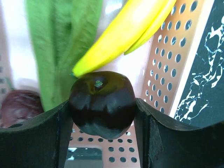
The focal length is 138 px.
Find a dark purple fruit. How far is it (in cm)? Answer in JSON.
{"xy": [102, 98], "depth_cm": 10.6}
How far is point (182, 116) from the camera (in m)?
0.248
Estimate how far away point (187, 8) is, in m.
0.120
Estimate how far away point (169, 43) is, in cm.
14.6
